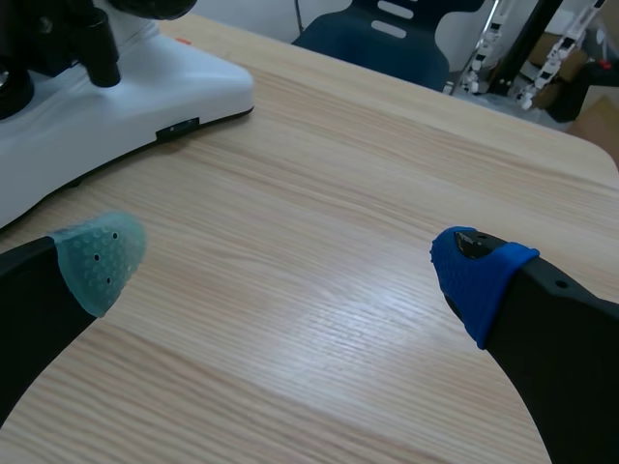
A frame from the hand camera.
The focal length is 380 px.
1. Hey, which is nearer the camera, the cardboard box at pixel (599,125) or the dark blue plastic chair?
dark blue plastic chair
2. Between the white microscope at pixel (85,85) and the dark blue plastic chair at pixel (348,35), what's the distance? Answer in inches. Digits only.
38.8
